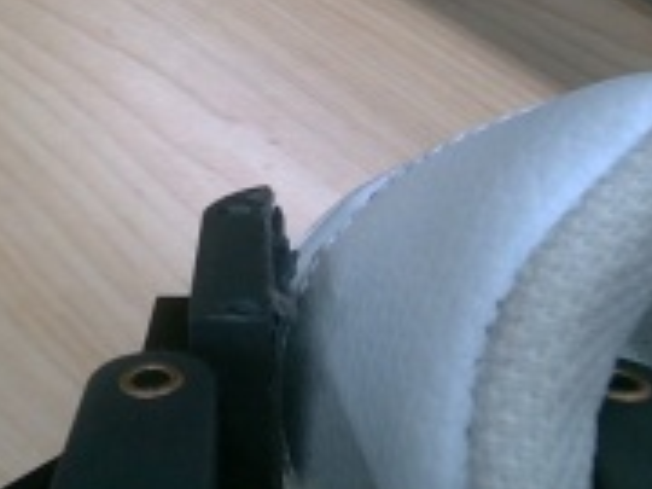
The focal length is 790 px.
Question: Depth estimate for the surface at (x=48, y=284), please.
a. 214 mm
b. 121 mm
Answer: a. 214 mm

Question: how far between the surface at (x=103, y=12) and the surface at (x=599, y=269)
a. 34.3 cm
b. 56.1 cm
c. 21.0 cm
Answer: c. 21.0 cm

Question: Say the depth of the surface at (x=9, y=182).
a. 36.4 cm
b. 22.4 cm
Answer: b. 22.4 cm

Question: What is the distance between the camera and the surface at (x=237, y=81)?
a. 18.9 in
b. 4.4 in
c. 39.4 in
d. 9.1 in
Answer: d. 9.1 in

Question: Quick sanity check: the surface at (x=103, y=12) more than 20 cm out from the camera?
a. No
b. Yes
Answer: b. Yes

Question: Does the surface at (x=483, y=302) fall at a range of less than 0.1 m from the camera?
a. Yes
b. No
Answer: a. Yes

